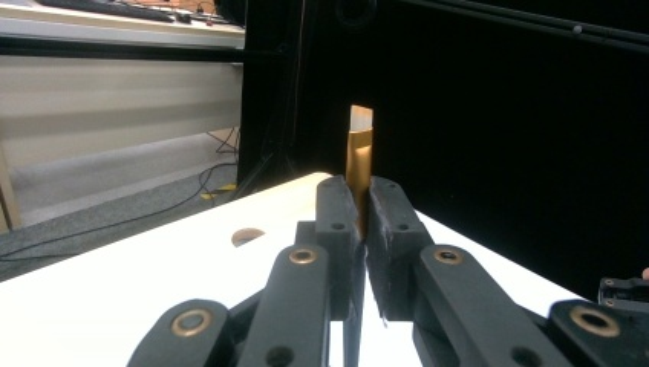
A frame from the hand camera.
The range offset of point x=107, y=165 beyond the pencil at x=357, y=164 is 148.1 centimetres.
Of point x=282, y=29 and point x=594, y=168, the one sitting further away is point x=282, y=29.
Between point x=254, y=49 and point x=628, y=178, the lens is nearest to point x=628, y=178.
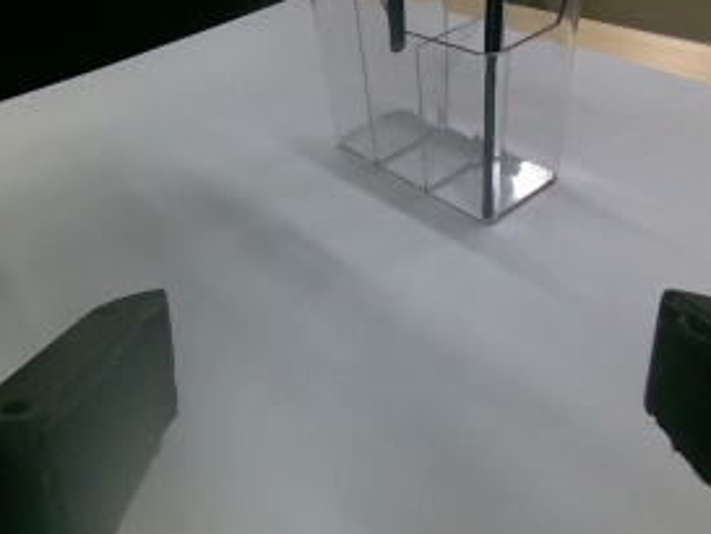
The range offset of point x=214, y=522 beyond point x=84, y=363 is 11.3 centimetres.
Of the holder at x=423, y=136 and point x=449, y=371, the one sitting further away is the holder at x=423, y=136.
Between point x=3, y=329 and point x=131, y=69, the lens is nearest to point x=3, y=329.
